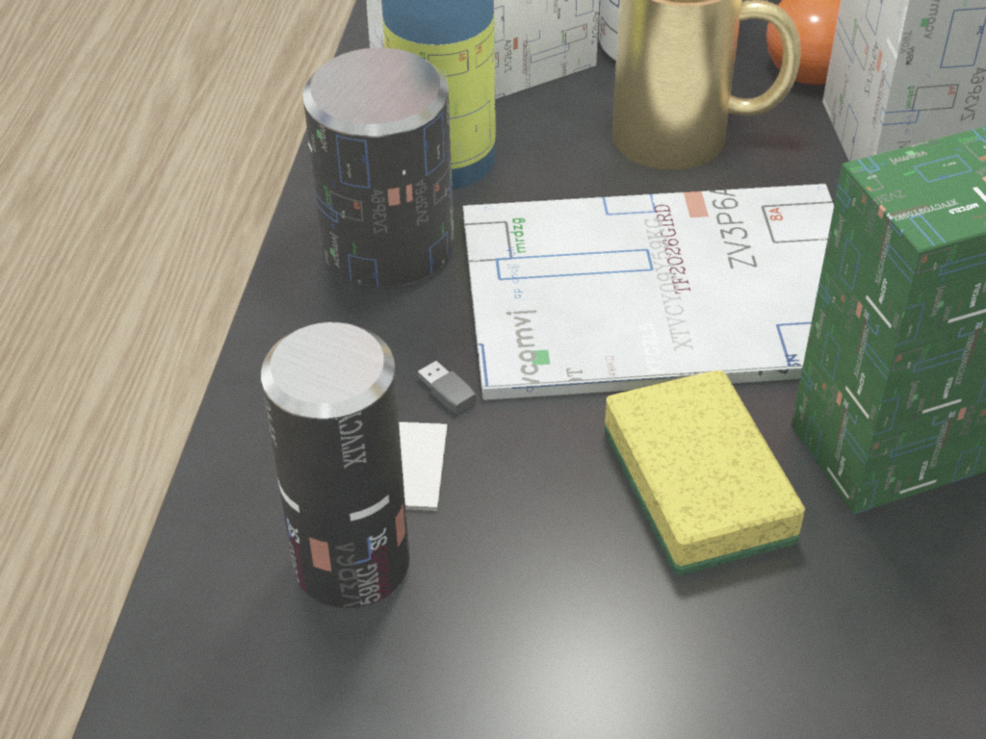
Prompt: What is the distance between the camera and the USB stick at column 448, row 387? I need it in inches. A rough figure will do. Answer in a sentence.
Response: In camera coordinates, the USB stick at column 448, row 387 has a depth of 30 inches.

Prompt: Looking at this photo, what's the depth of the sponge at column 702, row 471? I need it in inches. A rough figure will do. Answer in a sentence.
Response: The distance from the camera to the sponge at column 702, row 471 is 28 inches.

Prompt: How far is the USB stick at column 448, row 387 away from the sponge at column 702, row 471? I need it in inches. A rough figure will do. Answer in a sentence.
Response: The vector from the USB stick at column 448, row 387 to the sponge at column 702, row 471 has a length of 6 inches.

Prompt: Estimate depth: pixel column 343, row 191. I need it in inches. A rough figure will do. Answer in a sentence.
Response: The range from the camera to pixel column 343, row 191 is 31 inches.

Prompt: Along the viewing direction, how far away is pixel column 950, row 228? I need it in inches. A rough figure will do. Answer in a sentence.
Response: From where the picture was taken, pixel column 950, row 228 is about 24 inches away.

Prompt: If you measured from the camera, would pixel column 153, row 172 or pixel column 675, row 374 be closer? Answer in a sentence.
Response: Of pixel column 153, row 172 and pixel column 675, row 374, the one in front from the camera's view is pixel column 675, row 374.

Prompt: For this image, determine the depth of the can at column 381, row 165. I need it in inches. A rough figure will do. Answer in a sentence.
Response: The can at column 381, row 165 lies at roughly 30 inches from the camera.

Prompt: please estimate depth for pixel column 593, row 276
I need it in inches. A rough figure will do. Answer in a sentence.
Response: Pixel column 593, row 276 appears at a camera distance of 33 inches.

